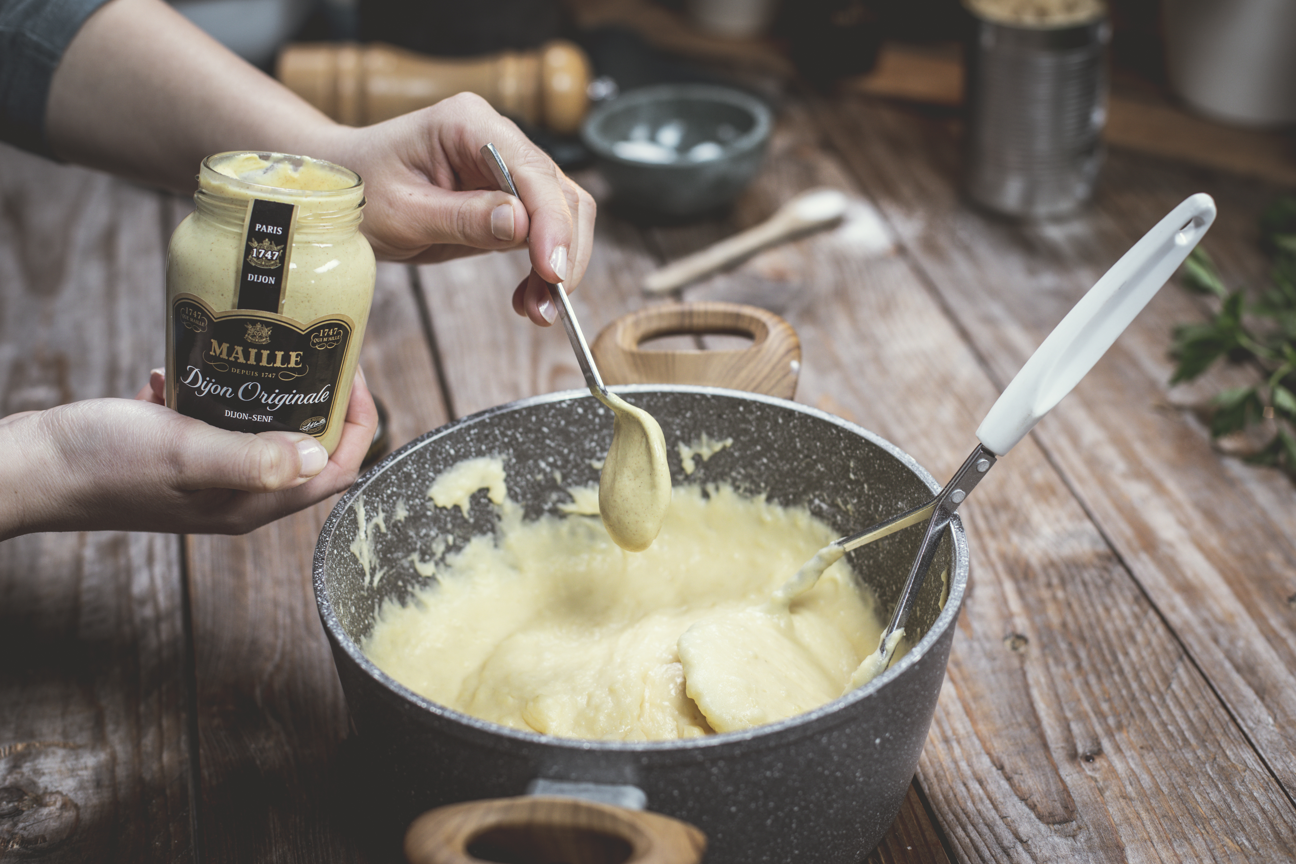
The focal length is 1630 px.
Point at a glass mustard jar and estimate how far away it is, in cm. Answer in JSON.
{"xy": [270, 295], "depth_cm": 53.0}
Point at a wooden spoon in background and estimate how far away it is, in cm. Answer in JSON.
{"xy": [754, 237], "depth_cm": 91.0}
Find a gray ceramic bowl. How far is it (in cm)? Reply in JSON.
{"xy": [693, 130], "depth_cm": 99.7}
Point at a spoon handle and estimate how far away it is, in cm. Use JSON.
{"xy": [1095, 324], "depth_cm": 53.2}
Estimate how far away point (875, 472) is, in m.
0.600
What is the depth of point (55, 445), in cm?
56.6
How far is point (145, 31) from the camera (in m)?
0.684
